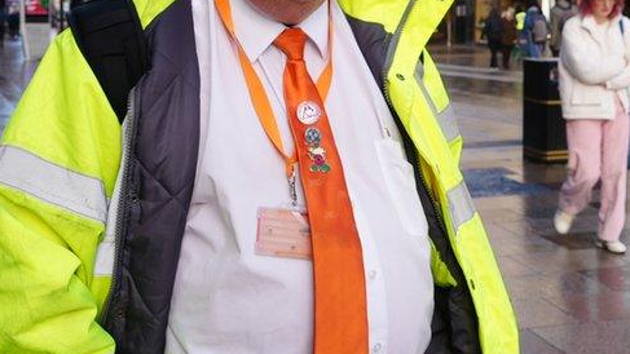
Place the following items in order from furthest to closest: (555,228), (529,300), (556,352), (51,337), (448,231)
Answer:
(555,228), (529,300), (556,352), (448,231), (51,337)

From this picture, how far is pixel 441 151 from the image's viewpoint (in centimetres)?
216

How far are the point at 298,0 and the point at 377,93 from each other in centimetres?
24

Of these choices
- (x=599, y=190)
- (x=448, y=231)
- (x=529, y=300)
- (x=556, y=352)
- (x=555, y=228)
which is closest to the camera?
(x=448, y=231)

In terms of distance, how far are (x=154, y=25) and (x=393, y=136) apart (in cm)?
48

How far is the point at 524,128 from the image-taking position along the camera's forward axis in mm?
12014

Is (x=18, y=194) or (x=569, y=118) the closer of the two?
(x=18, y=194)

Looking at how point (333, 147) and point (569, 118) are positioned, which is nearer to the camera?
point (333, 147)

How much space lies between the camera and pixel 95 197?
189cm

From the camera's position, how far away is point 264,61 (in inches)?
81.3

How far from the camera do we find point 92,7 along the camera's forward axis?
196 centimetres

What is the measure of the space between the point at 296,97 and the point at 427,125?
0.27 metres

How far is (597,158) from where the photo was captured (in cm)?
748

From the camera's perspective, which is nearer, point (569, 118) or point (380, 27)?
point (380, 27)

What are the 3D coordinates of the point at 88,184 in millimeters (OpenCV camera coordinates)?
(-352, 10, 1881)

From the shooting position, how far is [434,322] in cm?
225

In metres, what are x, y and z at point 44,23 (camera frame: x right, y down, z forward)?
(-9.60, -5.49, 42.89)

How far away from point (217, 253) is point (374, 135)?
36cm

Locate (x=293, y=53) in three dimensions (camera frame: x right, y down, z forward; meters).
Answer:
(-0.04, -0.22, 2.07)

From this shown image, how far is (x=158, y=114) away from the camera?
193cm

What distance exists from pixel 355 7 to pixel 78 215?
0.68 m

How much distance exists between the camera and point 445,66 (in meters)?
32.8

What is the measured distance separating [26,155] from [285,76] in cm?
46
